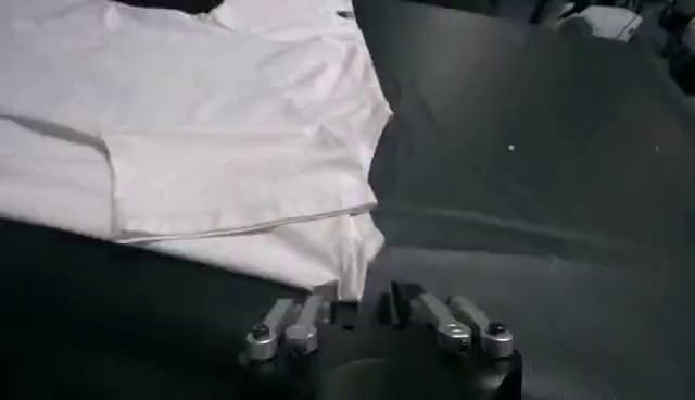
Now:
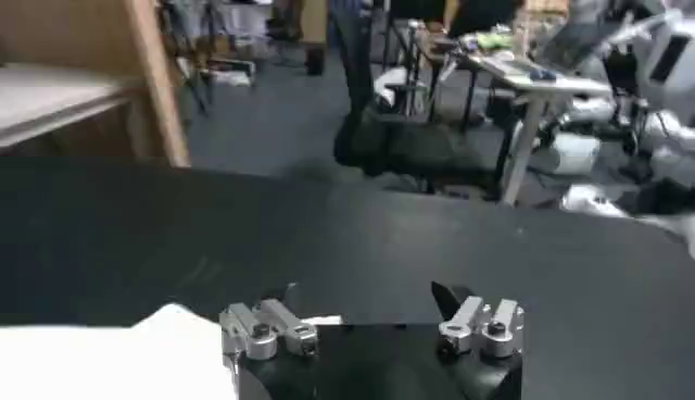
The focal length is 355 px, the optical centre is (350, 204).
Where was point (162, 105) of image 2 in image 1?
out of view
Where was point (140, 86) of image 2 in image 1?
out of view
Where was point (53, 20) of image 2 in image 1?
out of view
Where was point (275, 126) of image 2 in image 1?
out of view
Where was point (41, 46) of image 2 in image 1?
out of view
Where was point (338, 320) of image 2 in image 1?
[375, 85]
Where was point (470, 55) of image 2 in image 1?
out of view
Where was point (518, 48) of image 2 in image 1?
out of view
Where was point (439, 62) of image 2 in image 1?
out of view
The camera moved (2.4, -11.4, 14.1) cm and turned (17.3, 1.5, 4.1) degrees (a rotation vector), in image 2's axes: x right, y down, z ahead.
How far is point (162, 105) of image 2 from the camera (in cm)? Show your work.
In image 1: out of view, so can't triangulate
Estimated depth ≈ 102.1 cm
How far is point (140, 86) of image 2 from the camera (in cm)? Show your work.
In image 1: out of view, so can't triangulate
Estimated depth ≈ 109.8 cm
